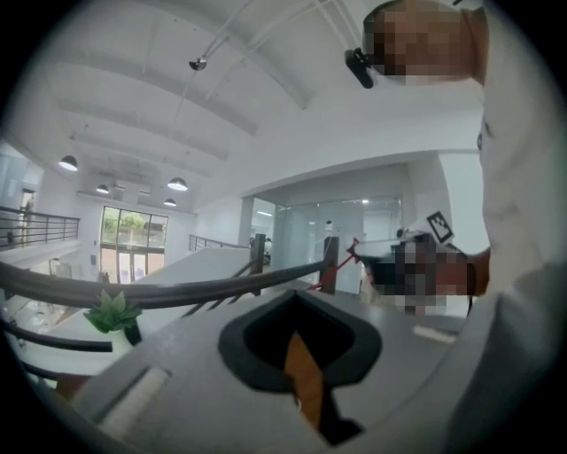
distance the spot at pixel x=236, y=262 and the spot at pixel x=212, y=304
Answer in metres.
0.83 m

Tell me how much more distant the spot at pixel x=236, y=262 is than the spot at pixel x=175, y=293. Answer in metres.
1.95 m

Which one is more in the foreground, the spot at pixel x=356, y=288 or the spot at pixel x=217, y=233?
the spot at pixel x=356, y=288

